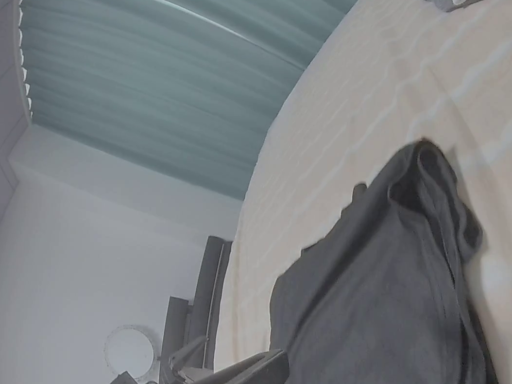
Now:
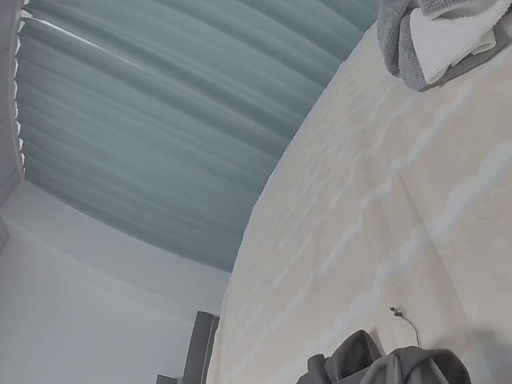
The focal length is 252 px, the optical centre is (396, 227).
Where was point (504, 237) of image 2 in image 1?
[499, 90]
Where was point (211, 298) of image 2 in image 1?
[222, 223]
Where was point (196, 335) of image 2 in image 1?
[207, 258]
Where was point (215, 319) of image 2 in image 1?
[226, 242]
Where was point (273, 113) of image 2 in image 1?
[290, 38]
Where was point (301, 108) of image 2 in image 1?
[320, 33]
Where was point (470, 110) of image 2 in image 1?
[485, 23]
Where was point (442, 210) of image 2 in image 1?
[460, 82]
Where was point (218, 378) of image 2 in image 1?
[238, 279]
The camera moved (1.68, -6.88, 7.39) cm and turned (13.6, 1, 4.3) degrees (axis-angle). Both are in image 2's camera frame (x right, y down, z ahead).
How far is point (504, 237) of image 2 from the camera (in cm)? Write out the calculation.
Match in image 1: (499, 90)
Lens distortion: too large to triangulate
Depth ≈ 11.0 cm
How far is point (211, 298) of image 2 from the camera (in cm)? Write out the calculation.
Match in image 1: (222, 223)
Lens distortion: too large to triangulate
Depth ≈ 199.5 cm
